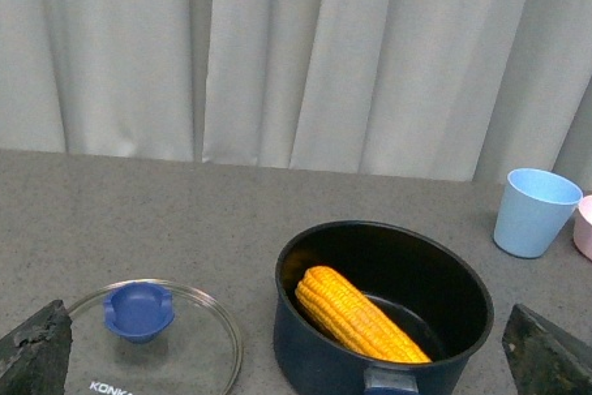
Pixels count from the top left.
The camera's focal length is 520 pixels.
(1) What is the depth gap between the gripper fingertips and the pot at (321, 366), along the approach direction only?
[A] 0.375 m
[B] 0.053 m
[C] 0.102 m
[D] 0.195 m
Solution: [D]
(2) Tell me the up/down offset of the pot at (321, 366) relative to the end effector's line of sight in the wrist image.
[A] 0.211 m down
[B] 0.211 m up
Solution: [A]
